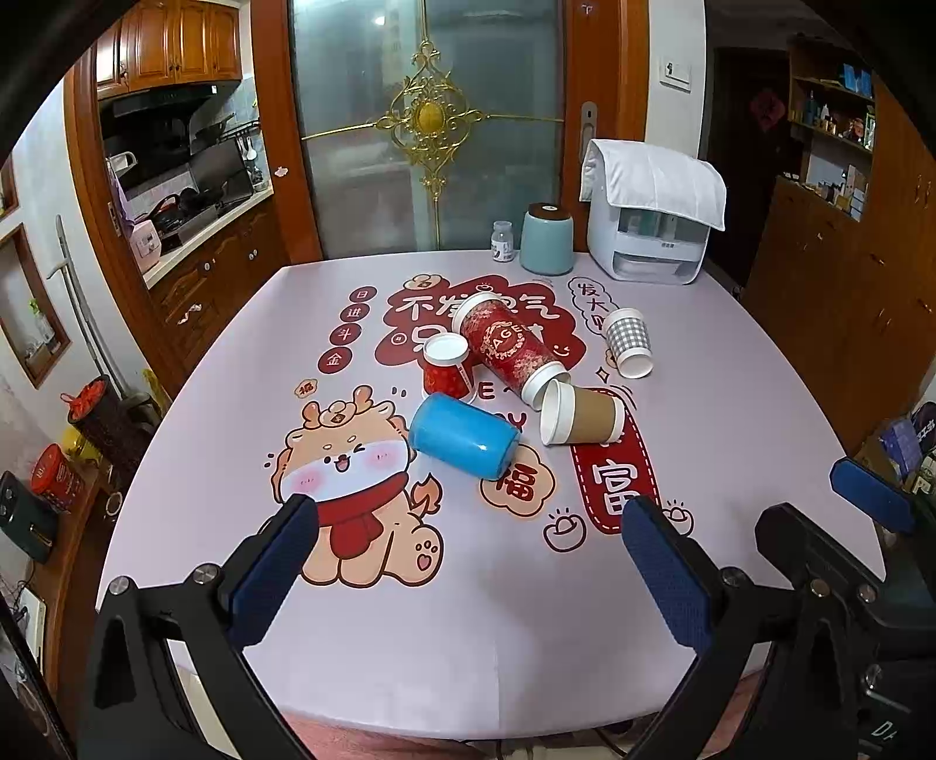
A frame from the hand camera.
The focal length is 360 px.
Q: For a 0.1 m opening, is the brown paper cup at [577, 415] narrow enough?
A: Yes
Q: How far away does the teal canister sit from the point where this was shot? Answer in a sentence.
A: The range from the camera to the teal canister is 0.673 m.
Q: Before the grasp: does the tall red patterned cup at [502, 341] fit within a 0.2 m grip aperture?
A: Yes
